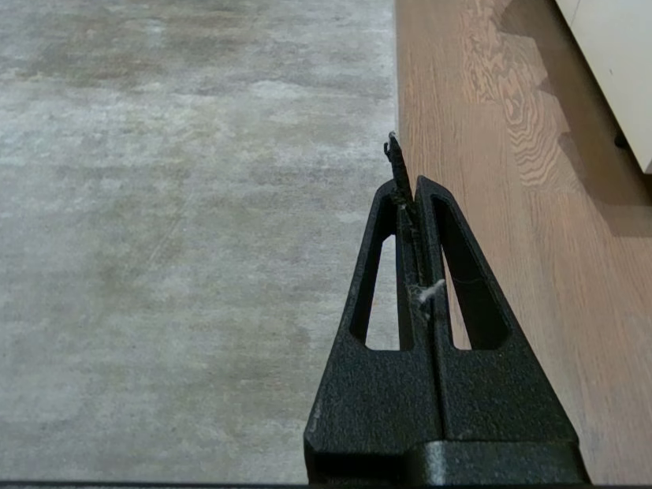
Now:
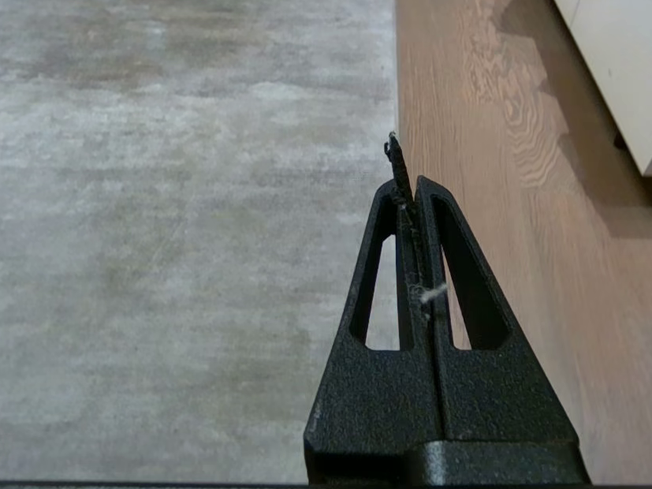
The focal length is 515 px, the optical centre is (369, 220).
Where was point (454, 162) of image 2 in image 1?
[454, 160]
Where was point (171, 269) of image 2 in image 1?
[169, 267]
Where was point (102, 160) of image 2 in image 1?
[101, 158]
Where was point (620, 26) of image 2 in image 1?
[620, 24]
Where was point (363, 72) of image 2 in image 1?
[362, 70]
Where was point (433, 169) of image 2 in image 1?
[433, 167]
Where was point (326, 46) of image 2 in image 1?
[325, 45]
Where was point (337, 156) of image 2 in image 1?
[337, 154]
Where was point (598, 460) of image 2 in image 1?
[600, 459]
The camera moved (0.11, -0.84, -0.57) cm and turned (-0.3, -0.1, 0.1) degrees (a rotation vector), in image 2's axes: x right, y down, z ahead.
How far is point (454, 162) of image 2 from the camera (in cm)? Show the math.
Same point in image 1: (454, 160)
Lens distortion: small
Without the rotation = (454, 160) rotated by (0.3, 0.1, -0.1) degrees = (455, 157)
Shift in y = 157 − 162 = -5 px, too small to triangulate
Depth by eye ≈ 116.9 cm
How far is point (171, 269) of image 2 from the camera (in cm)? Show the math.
Same point in image 1: (169, 267)
Lens distortion: small
Without the rotation = (169, 267) rotated by (0.3, 0.1, -0.1) degrees = (170, 265)
Shift in y = 265 − 269 = -4 px, too small to triangulate
Depth by eye ≈ 94.7 cm
